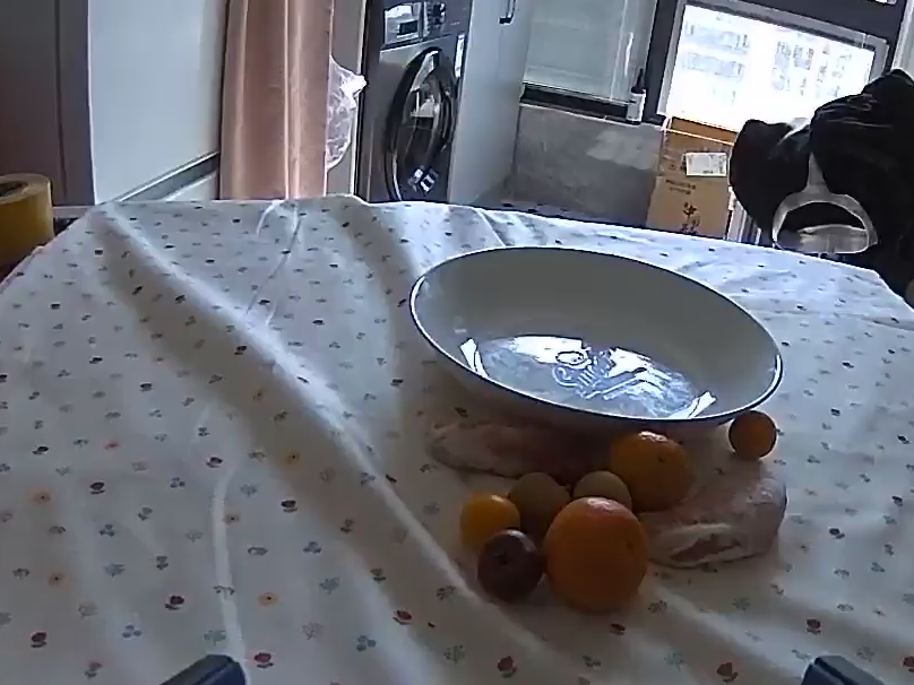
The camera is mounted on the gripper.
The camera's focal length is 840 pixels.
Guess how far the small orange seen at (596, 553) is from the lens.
12.3 in.
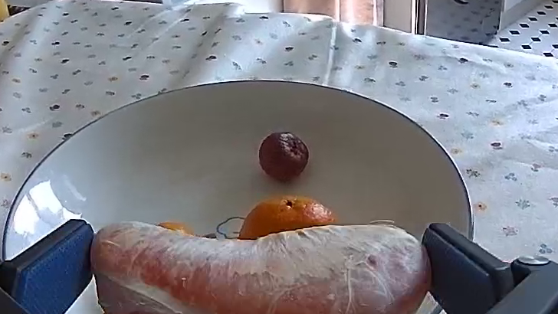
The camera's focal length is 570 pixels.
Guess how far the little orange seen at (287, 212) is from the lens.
9.1 in.
